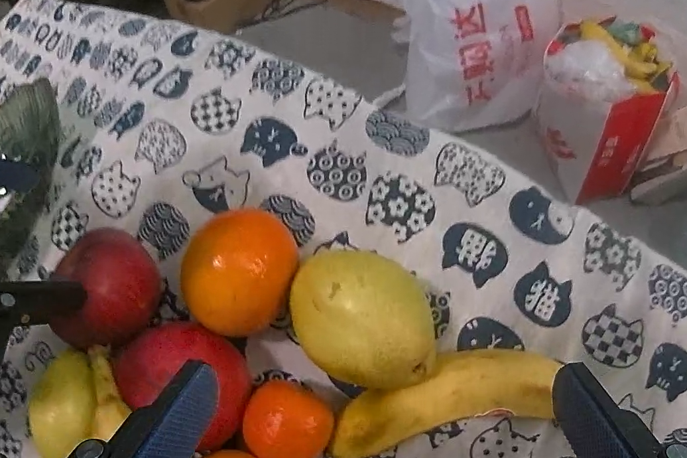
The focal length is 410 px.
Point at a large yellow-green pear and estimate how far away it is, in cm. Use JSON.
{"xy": [363, 318], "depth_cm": 17.5}
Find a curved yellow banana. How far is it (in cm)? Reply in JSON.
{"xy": [442, 407], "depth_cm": 19.0}
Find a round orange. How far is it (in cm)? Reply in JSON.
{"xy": [240, 271], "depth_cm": 18.3}
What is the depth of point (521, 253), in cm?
22.8
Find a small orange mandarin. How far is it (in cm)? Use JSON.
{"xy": [288, 424], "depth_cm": 18.1}
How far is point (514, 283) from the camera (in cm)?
22.7
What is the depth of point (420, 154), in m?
0.24
